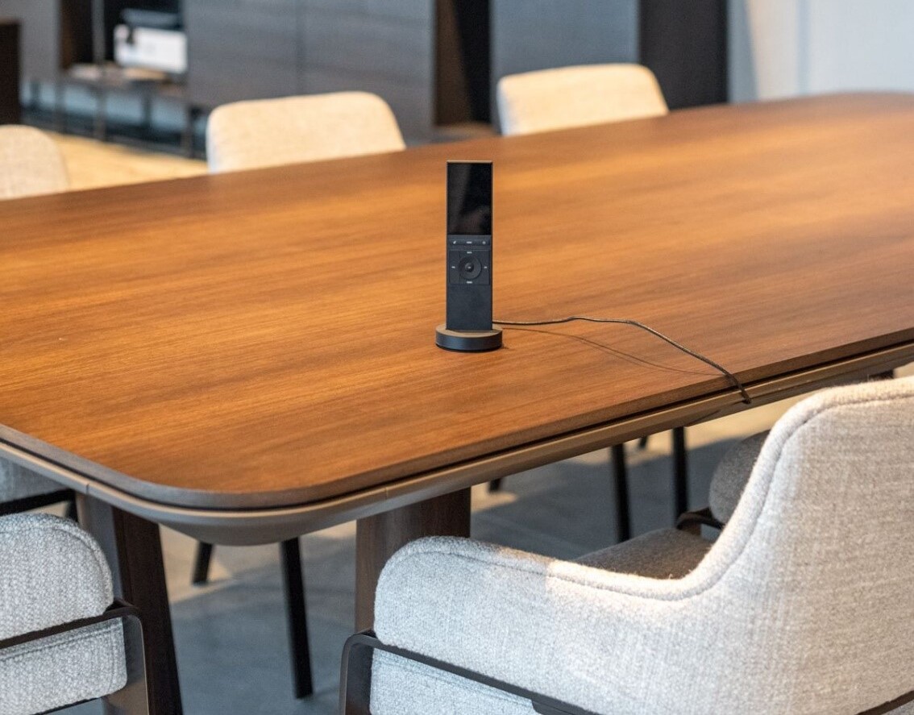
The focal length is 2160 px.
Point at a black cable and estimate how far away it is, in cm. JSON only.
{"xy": [641, 326], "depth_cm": 267.1}
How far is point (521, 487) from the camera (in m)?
4.512
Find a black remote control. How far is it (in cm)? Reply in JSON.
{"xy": [470, 245], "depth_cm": 257.2}
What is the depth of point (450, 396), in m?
2.422
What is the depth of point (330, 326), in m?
2.697
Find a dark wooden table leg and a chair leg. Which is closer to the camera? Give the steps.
Dark wooden table leg: pixel (396, 537), depth ≈ 269.3 cm
Chair leg: pixel (296, 617), depth ≈ 347.8 cm
Depths: 269.3 < 347.8
Closer: dark wooden table leg
